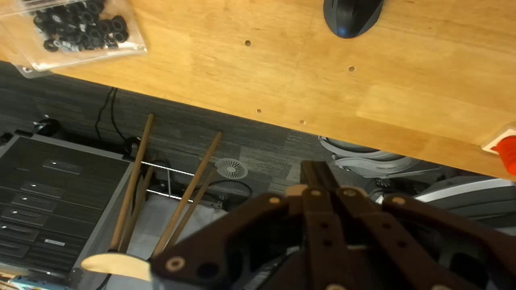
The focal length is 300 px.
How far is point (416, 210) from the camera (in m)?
0.11
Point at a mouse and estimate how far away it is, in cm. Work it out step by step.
Location: (352, 15)
Endpoints: (325, 19), (377, 19)
Apparent size = 377 − 325 = 52 px
Actual size ≈ 6.3 cm
Depth = focal length × actual size ÷ apparent size = 300 × 6.3 ÷ 52 = 36.3 cm
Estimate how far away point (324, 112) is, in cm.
51.0
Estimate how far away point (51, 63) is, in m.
0.46
